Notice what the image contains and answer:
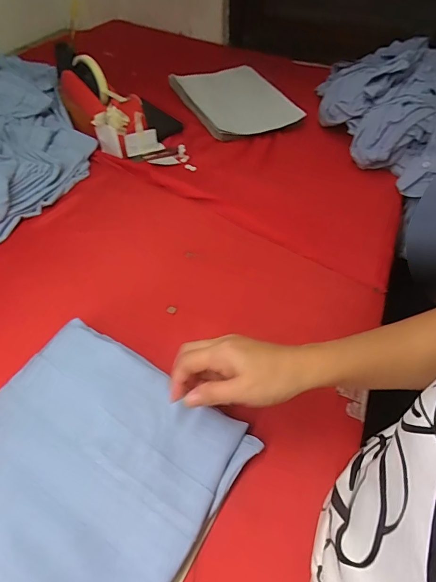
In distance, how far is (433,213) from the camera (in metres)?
0.678

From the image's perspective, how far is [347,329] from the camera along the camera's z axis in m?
0.479

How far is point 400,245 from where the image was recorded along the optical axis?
72.4cm

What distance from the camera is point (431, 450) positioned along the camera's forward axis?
19.8 centimetres

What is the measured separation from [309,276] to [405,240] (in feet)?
1.038

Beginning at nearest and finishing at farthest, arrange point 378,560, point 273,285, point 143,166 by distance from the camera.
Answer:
1. point 378,560
2. point 273,285
3. point 143,166

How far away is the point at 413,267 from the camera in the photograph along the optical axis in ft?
2.436

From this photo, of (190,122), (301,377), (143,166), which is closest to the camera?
(301,377)

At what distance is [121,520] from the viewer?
1.018ft

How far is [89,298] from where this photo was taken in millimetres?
524

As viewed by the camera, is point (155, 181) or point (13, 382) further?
point (155, 181)

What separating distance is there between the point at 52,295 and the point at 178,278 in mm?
184

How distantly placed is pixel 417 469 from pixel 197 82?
93.7 cm

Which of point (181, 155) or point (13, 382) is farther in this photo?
point (181, 155)

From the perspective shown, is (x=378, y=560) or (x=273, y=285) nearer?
(x=378, y=560)

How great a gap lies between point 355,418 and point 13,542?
346mm

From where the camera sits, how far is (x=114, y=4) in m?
1.114

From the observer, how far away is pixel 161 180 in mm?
617

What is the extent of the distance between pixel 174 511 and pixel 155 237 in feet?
1.241

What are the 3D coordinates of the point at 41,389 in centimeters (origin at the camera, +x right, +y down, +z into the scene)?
(-17.5, 9.8, 35.9)

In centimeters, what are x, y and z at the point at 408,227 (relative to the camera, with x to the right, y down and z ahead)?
(37.3, -12.4, 70.4)

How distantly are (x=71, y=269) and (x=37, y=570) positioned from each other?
0.363 meters

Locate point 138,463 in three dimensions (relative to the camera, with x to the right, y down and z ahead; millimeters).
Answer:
(-75, 161, 337)
